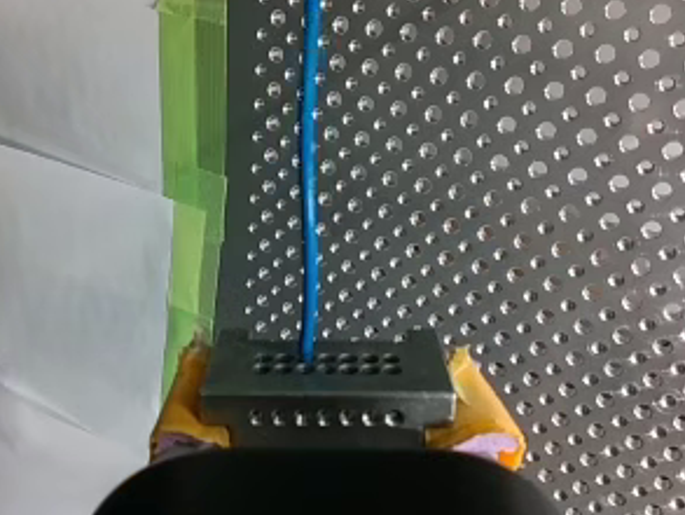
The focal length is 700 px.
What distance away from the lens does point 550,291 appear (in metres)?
0.392

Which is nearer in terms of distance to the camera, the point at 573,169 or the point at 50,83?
the point at 573,169

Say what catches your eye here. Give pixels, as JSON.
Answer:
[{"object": "blue cable", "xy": [309, 165]}, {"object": "dark connector", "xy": [328, 380]}]

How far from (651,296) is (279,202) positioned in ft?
0.726

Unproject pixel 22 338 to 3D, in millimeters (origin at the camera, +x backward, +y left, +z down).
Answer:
(-622, 288, 72)

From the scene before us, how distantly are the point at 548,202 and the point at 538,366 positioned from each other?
0.315ft

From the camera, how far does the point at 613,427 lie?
0.400 metres

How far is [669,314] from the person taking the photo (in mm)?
372

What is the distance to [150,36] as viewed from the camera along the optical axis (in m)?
0.451

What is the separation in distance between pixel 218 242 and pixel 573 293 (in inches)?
9.06

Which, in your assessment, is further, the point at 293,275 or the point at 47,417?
the point at 47,417

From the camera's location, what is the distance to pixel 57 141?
51.6cm

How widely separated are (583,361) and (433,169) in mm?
135

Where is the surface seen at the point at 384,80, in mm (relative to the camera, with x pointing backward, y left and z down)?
(-395, -23, -98)

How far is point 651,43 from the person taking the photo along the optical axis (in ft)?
1.109

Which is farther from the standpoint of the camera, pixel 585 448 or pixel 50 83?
pixel 50 83

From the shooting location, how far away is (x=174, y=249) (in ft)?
1.625

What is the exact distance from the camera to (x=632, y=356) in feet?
1.265
